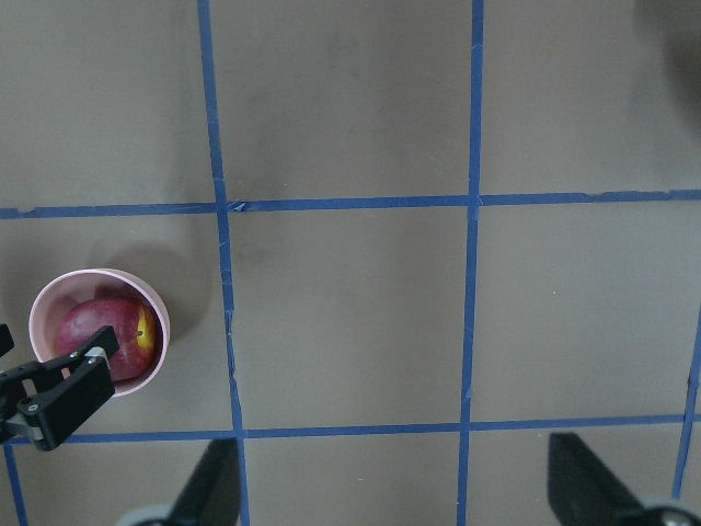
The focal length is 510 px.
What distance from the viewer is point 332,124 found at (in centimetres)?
45.6

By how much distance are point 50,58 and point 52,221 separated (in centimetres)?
14.4

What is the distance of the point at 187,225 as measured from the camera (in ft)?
1.559

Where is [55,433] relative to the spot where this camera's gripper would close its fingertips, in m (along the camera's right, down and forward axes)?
(-0.184, 0.040, 0.134)

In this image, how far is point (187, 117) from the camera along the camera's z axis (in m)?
0.452

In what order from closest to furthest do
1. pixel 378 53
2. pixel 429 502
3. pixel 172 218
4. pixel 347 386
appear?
pixel 378 53 < pixel 172 218 < pixel 347 386 < pixel 429 502

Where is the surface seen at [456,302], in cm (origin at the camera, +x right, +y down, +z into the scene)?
(10.2, 3.7, 49.8)

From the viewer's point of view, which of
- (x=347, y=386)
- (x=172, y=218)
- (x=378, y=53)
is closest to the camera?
(x=378, y=53)

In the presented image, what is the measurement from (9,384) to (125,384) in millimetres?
154

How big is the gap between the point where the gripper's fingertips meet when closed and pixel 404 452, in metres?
0.404

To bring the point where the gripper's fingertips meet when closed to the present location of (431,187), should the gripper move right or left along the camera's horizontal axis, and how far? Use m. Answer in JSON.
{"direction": "right", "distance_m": 0.061}

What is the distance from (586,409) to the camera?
1.737ft

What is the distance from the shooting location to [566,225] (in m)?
0.482

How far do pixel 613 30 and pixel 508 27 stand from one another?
93 mm

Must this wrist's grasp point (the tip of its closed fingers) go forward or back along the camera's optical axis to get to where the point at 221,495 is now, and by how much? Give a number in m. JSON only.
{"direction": "back", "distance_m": 0.034}

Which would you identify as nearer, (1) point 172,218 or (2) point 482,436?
(1) point 172,218

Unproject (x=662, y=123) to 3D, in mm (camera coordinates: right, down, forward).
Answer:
(283, -129, 462)

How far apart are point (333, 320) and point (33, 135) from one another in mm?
320

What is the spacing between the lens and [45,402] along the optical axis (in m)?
0.292

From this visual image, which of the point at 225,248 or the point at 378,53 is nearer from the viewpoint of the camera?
the point at 378,53

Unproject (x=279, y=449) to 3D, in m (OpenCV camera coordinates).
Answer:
(-0.076, 0.194, 0.534)

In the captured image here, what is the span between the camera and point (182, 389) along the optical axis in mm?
516

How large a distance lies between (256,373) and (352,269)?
144 millimetres

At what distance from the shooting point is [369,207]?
47.4 cm

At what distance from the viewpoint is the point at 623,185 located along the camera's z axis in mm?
475

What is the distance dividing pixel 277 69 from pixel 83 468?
0.452 m

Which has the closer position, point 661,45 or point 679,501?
point 661,45
